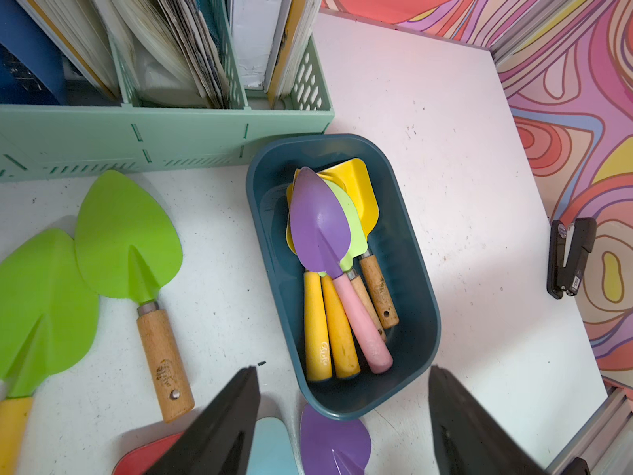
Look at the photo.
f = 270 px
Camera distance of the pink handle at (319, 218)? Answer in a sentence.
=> The pink handle at (319, 218) sits 26.1 centimeters from the camera.
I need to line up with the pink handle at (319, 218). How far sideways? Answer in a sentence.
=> The lateral move that lines the hand up with the pink handle at (319, 218) is 2.1 centimeters left.
